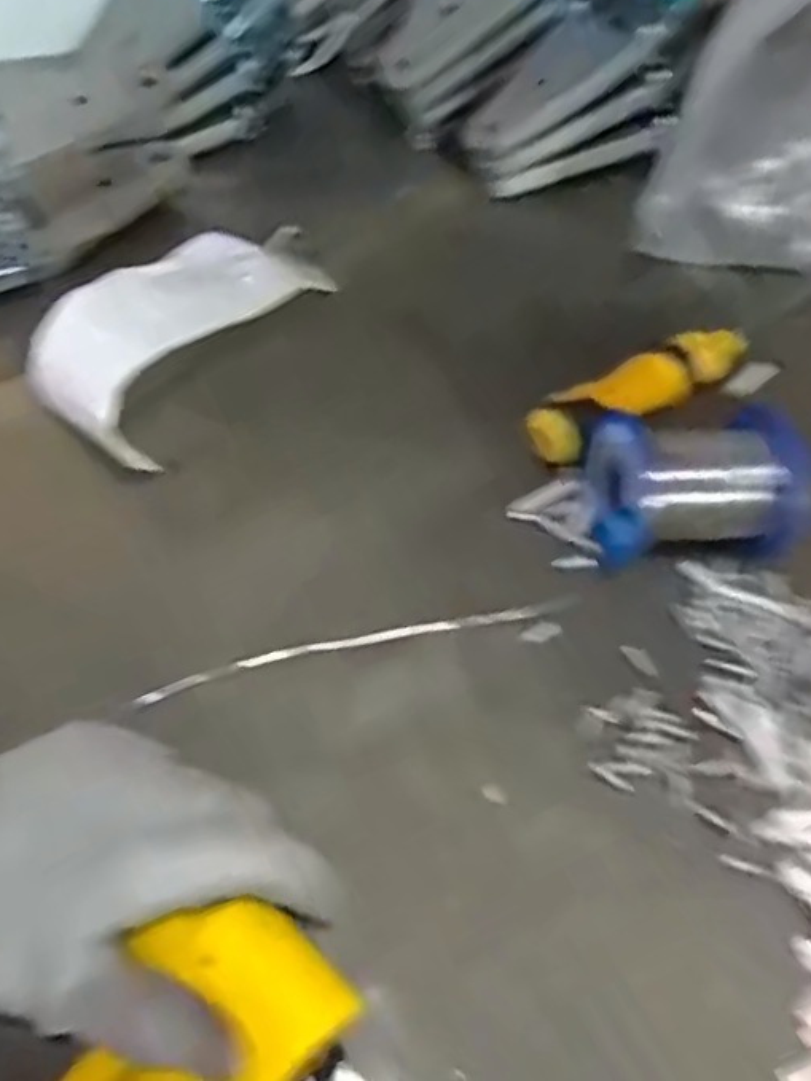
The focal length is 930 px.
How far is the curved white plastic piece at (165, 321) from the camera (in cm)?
45.5
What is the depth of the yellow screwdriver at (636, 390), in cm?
43.8
